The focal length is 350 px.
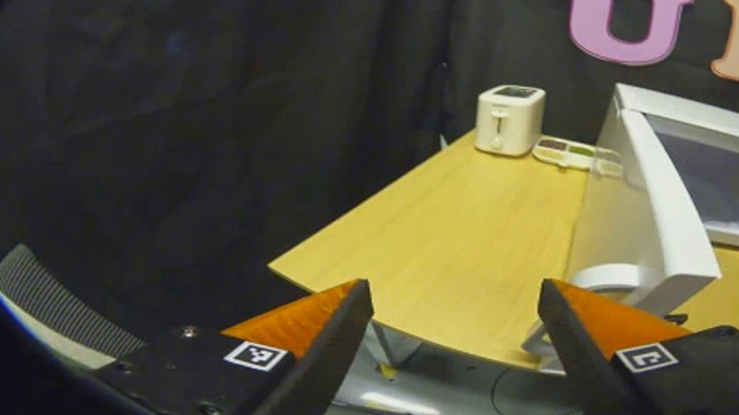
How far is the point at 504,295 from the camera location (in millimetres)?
372

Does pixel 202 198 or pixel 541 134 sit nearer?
pixel 202 198

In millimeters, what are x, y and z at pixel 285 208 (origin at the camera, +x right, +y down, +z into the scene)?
(-183, 6, 732)

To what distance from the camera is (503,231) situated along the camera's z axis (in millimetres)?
482

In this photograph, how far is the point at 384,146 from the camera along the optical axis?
880 mm

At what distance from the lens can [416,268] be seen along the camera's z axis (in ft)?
1.403

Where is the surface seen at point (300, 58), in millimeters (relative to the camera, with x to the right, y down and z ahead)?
(-148, -314, 596)

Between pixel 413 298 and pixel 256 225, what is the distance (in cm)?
42.7

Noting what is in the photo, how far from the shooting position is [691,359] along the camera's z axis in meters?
0.051

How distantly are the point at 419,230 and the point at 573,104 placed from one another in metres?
0.630

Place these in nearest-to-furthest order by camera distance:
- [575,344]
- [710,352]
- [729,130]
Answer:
1. [710,352]
2. [575,344]
3. [729,130]

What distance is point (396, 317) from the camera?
363mm

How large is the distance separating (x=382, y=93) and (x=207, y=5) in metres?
0.488

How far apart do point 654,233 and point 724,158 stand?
0.462 m

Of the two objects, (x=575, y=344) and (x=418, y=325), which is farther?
(x=418, y=325)

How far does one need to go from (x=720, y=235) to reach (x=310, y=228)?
33.74 inches

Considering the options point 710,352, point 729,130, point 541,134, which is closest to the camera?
point 710,352

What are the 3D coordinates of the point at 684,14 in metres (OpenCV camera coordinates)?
(0.729, -0.517, 0.423)

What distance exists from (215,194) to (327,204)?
0.289m

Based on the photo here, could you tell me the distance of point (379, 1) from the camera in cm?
62.6

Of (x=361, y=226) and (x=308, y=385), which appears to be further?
(x=361, y=226)

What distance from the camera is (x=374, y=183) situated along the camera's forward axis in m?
0.913

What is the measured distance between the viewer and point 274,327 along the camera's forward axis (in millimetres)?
110
